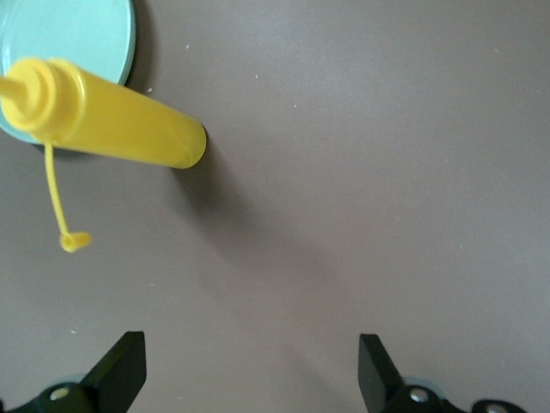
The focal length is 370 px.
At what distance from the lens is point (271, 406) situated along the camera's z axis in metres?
0.300

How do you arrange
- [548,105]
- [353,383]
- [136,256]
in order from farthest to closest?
[136,256], [353,383], [548,105]

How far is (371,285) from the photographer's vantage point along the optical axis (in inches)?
10.84

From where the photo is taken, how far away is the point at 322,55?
0.287 meters

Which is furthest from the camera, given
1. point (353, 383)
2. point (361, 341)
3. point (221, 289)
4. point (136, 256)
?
point (136, 256)

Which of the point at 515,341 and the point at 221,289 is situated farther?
the point at 221,289

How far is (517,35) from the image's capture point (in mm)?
244

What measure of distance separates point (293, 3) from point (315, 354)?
0.283 m

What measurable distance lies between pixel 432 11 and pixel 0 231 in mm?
472

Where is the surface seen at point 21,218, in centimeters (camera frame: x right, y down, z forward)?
(-27.3, 1.3, 39.2)

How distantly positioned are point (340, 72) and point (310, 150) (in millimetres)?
64

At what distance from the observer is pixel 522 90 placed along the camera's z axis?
24.4 centimetres

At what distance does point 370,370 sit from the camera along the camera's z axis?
127mm

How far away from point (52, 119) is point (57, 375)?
0.315 m

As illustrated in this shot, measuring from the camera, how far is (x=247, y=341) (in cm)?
30.6

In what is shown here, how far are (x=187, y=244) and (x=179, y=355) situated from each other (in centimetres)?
10.2

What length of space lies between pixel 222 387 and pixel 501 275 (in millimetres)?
240

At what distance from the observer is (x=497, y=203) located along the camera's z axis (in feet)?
0.816

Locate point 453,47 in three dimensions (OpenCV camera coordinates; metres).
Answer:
(0.128, -0.114, 0.257)

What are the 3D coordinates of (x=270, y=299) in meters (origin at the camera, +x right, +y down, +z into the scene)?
(-0.004, 0.077, 0.300)

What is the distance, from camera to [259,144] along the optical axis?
0.303m

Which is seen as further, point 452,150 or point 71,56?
point 71,56

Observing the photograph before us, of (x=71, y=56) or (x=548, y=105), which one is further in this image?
(x=71, y=56)
